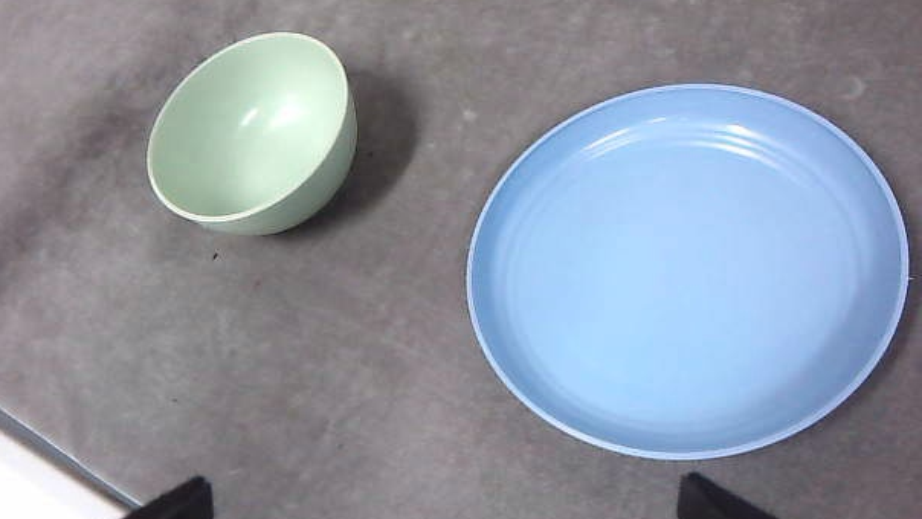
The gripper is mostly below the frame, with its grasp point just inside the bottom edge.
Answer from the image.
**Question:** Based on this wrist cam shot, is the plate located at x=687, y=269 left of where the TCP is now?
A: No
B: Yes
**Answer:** A

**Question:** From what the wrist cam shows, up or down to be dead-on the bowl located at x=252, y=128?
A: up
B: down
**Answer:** A

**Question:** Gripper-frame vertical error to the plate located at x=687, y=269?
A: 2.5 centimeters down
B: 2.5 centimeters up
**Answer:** A

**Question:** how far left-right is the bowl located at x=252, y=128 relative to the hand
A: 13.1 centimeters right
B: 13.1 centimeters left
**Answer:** B

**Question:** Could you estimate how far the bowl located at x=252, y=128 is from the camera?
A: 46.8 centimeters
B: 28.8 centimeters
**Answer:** A

